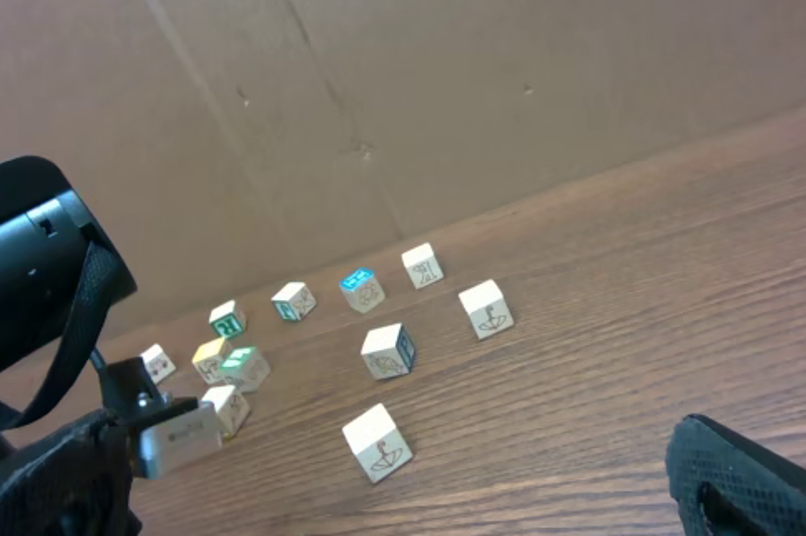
Question: In this image, is the pale block near column 378, row 447 narrower than 7 cm?
Answer: Yes.

Question: Give the depth of the pale block near column 378, row 447 relative to the camera. Round it.
Answer: About 33 cm.

